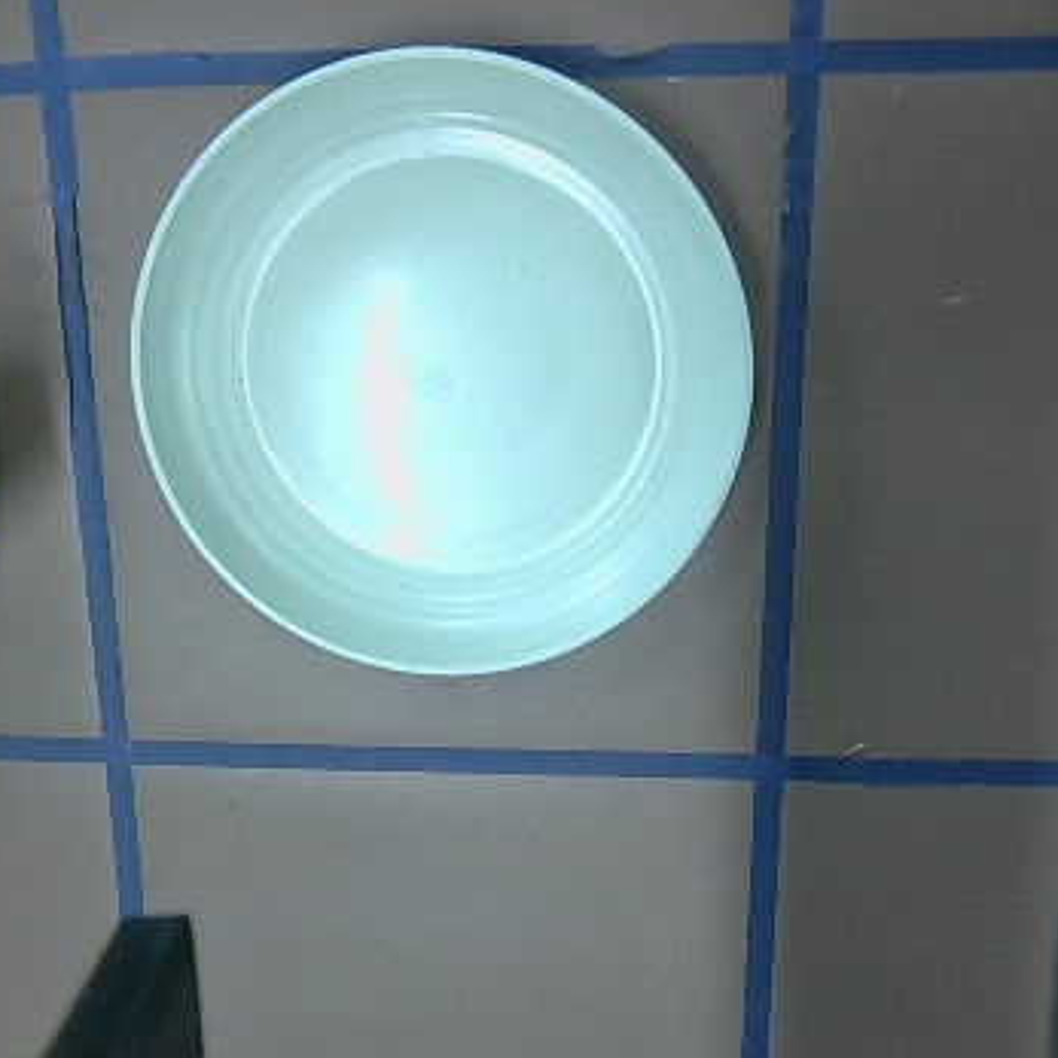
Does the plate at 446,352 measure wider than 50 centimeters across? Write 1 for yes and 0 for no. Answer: 0
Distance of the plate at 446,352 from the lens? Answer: It's 18 inches away.
